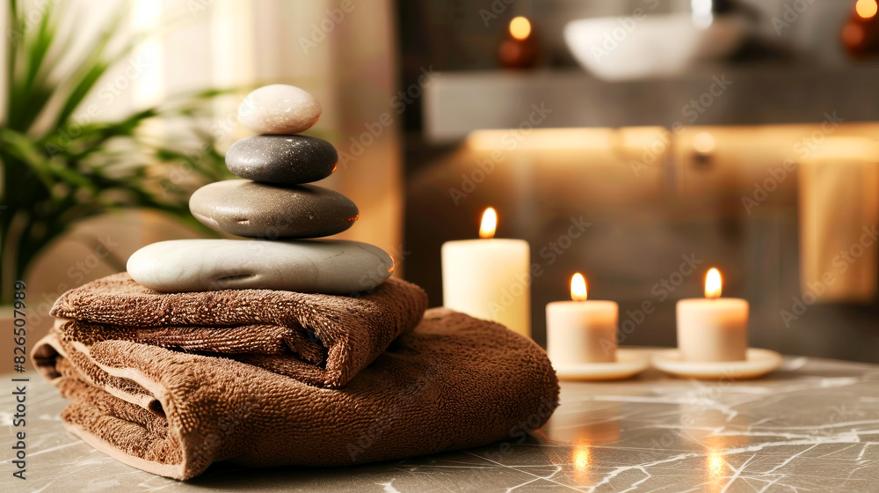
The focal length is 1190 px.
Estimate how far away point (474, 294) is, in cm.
98.6
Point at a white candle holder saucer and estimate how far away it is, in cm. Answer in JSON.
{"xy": [718, 368], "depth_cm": 95.5}
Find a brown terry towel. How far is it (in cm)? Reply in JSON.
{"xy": [294, 414], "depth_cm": 68.8}
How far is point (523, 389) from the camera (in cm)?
76.5
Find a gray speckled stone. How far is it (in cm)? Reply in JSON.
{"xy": [259, 266], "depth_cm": 72.6}
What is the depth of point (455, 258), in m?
0.989
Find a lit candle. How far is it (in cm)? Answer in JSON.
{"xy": [489, 277], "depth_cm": 98.0}
